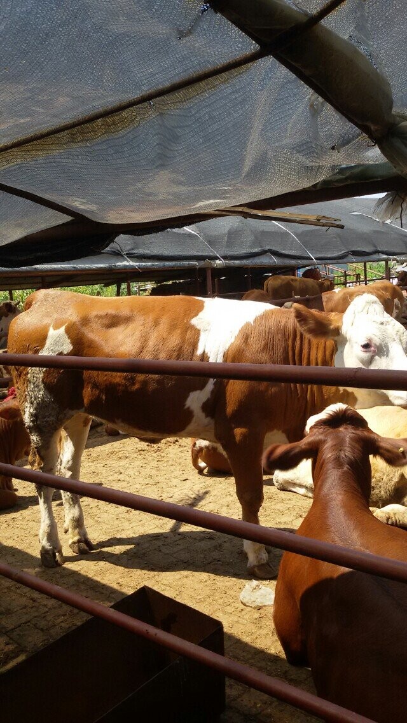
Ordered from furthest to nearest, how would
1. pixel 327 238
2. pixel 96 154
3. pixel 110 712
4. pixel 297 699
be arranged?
pixel 327 238 → pixel 96 154 → pixel 110 712 → pixel 297 699

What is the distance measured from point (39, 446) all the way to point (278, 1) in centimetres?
323

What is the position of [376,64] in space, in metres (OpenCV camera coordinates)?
(0.54, -0.93, 1.84)

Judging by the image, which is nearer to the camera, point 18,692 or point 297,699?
point 297,699

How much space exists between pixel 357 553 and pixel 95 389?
2844 mm

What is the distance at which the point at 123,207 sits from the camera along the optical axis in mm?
3262

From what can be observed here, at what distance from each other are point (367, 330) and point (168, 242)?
9.59 m

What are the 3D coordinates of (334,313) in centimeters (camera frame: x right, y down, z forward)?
(101, -37, 452)

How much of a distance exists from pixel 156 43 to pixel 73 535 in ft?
10.9

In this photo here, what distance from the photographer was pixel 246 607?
10.9 ft

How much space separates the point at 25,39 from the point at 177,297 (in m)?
2.45

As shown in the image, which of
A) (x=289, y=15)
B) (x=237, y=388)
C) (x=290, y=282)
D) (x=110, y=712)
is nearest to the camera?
(x=289, y=15)

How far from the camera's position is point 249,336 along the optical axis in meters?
3.96

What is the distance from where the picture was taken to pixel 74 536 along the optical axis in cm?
418

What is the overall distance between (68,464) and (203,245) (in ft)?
33.0

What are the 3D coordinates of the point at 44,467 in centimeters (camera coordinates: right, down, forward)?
(-112, 74, 412)

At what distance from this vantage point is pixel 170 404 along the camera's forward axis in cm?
383

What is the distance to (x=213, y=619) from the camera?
2.59 meters

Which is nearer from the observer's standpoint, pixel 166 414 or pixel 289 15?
pixel 289 15

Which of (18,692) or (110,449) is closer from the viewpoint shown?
(18,692)

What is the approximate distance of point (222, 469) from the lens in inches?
220

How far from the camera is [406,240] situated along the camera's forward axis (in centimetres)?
1961

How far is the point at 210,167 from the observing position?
2.65 meters
